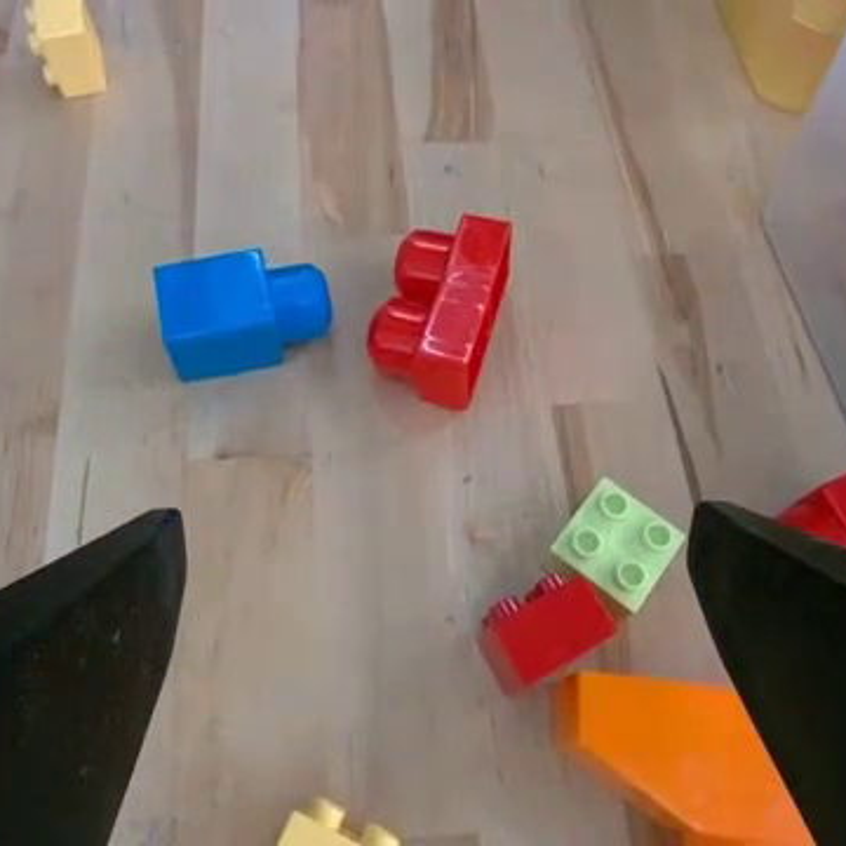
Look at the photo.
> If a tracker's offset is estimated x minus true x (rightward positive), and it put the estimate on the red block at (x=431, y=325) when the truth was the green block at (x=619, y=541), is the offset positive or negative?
negative
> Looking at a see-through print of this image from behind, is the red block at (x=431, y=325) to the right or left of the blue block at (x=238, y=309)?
left
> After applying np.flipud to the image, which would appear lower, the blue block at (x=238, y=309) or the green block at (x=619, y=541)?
the blue block
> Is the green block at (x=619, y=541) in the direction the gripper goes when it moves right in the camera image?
yes
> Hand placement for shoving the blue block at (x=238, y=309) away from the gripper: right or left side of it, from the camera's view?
right
